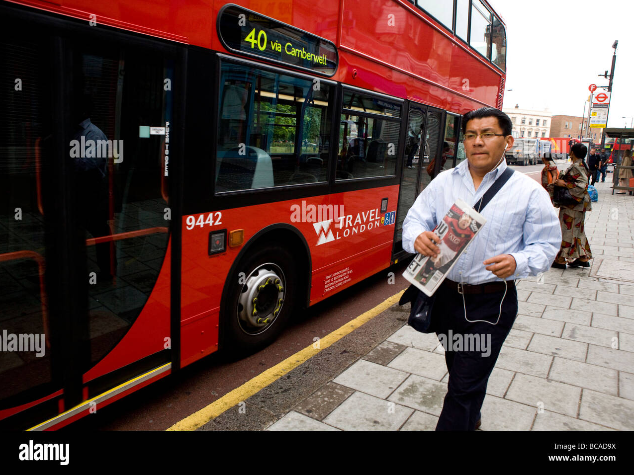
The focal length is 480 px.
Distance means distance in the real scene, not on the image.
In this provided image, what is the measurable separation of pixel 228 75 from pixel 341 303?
3212 mm

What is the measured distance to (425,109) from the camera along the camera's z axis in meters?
6.75

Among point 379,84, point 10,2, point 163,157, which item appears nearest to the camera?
point 10,2

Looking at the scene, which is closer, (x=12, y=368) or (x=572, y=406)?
(x=12, y=368)

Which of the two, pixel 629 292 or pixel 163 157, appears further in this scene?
pixel 629 292

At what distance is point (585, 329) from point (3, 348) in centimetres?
502

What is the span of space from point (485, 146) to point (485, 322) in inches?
35.1

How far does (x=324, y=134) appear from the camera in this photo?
4570 millimetres

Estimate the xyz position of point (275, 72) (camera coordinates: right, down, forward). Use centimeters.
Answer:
(-32, -130, 375)

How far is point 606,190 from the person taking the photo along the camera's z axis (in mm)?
22729

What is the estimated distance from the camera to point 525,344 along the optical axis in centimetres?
448

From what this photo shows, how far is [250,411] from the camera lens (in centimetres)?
322

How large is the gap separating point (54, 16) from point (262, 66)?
1.55 meters

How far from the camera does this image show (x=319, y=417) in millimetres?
3125

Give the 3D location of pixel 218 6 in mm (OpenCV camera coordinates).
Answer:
(-649, -1525, 3143)

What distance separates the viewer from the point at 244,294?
3869mm

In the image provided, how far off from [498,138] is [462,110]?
20.7 feet

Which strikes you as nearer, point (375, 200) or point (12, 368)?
point (12, 368)

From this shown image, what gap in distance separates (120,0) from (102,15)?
0.50ft

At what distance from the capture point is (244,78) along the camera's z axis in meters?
3.46

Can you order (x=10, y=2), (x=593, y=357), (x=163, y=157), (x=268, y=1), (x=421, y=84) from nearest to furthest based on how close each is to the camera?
(x=10, y=2) → (x=163, y=157) → (x=268, y=1) → (x=593, y=357) → (x=421, y=84)

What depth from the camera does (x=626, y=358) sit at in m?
4.25

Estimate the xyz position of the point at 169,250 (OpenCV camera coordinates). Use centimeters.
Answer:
(-96, 8, 310)
